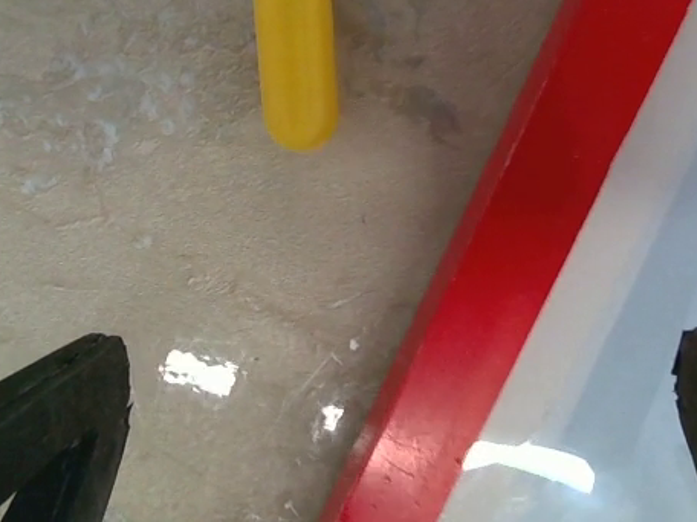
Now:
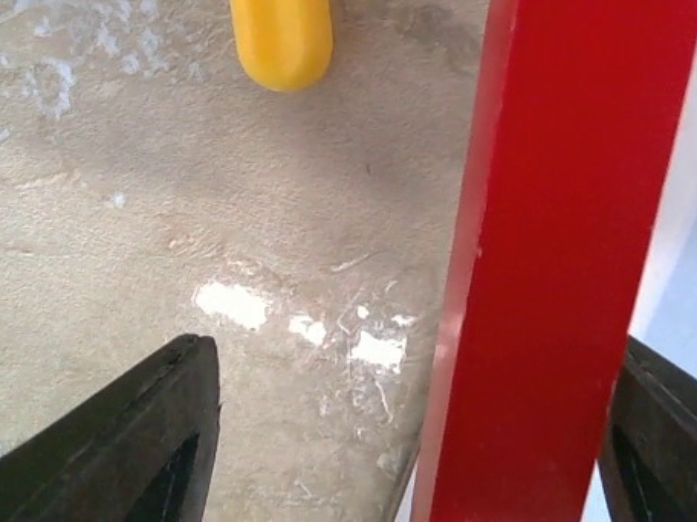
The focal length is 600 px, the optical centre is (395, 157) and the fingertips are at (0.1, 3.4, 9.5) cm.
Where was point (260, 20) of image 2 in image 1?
[285, 94]
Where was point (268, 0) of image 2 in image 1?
[292, 79]
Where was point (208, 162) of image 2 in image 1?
[227, 211]
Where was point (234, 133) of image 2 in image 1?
[251, 186]
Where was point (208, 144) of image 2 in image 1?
[228, 195]
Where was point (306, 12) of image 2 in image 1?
[321, 89]
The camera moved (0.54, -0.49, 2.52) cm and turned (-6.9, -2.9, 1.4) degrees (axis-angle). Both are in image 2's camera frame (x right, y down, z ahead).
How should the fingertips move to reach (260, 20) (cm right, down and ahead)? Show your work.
Match in image 1: (285, 94)
Lens distortion: small
With the camera's turn undone = (285, 94) rotated by (6.9, 2.9, -1.4) degrees = (312, 23)
Disparity in x = 312 - 260 = 52 px
Pixels from centre = 312 - 395 = -83 px
Depth = (focal length * move right - pixels from centre * move ahead) / disparity = (600 * 0.54 - (-83) * 2.52) / 52 = (324 - (-209.16)) / 52 = 533.16 / 52 = 10.3 cm
Right of the camera = (x - centre x) * depth / focal length = (260 - 395) * 10.3 / 600 = -2.3 cm
Down from the camera = (y - centre y) * depth / focal length = (20 - 157) * 10.3 / 600 = -2.4 cm
From the fingertips = (right, down, depth) - fingertips = (-2.3, -2.4, 10.3) - (0.1, 3.4, 9.5) = (-2.4, -5.8, 0.8) cm
Between the fingers? no
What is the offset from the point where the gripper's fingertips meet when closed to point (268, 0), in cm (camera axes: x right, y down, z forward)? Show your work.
Match in image 1: (292, 79)
Lens distortion: small
With the camera's turn undone = (292, 79) rotated by (6.9, 2.9, -1.4) degrees = (318, 7)
Disparity in x = 318 - 268 = 50 px
Pixels from centre = 318 - 395 = -77 px
Depth = (focal length * move right - pixels from centre * move ahead) / disparity = (600 * 0.54 - (-77) * 2.52) / 50 = (324 - (-194.04)) / 50 = 518.04 / 50 = 10.4 cm
Right of the camera = (x - centre x) * depth / focal length = (268 - 395) * 10.4 / 600 = -2.2 cm
Down from the camera = (y - centre y) * depth / focal length = (0 - 157) * 10.4 / 600 = -2.7 cm
From the fingertips = (right, down, depth) - fingertips = (-2.2, -2.7, 10.4) - (0.1, 3.4, 9.5) = (-2.3, -6.1, 0.9) cm
Between the fingers? no
